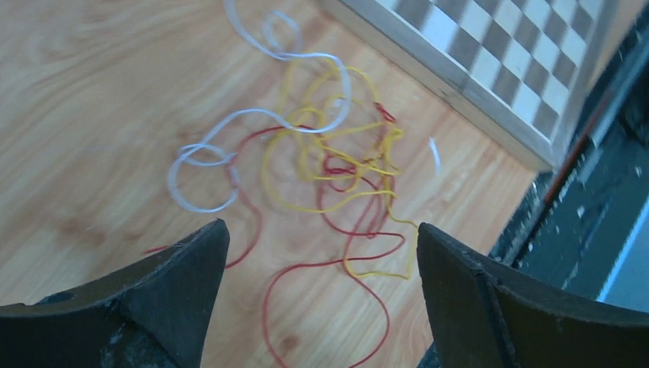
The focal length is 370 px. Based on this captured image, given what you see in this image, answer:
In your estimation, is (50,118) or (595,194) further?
(595,194)

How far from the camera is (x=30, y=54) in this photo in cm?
23.0

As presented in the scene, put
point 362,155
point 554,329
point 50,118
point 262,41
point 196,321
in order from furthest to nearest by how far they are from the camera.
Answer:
point 362,155 → point 262,41 → point 50,118 → point 196,321 → point 554,329

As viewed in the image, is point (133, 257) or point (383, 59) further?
point (383, 59)

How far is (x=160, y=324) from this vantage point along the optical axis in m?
0.089

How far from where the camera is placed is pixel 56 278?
0.231 m

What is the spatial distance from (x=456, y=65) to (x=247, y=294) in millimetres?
260

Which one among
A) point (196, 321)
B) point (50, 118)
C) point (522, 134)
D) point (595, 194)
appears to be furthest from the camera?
point (595, 194)

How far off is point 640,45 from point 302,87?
469mm

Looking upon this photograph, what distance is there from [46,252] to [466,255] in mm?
251

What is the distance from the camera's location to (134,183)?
249mm

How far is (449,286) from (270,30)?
0.807ft

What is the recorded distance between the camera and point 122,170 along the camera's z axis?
24.7 cm

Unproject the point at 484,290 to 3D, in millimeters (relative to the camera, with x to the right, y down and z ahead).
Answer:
(39, 26, 89)

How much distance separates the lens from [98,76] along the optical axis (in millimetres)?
243

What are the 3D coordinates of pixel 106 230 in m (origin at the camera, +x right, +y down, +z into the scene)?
(-0.145, 0.031, 0.242)

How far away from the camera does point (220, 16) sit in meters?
0.274

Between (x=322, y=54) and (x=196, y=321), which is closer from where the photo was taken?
(x=196, y=321)

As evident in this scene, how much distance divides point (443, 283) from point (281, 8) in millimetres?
255

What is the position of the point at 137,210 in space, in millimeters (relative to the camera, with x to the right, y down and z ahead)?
(-128, 18, 249)

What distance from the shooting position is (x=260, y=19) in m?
0.285

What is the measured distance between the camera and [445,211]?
34.4 cm

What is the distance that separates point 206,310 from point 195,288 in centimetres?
1.7
